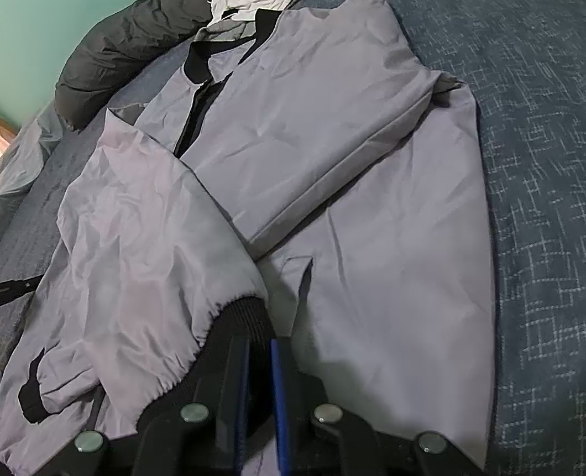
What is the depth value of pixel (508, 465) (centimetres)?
8.3 centimetres

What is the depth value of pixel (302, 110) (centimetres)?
24.0 centimetres

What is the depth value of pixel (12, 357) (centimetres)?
29.0 centimetres

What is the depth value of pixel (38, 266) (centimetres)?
44.3 centimetres

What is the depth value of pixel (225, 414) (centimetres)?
7.6 centimetres

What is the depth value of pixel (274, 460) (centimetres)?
12.2 centimetres

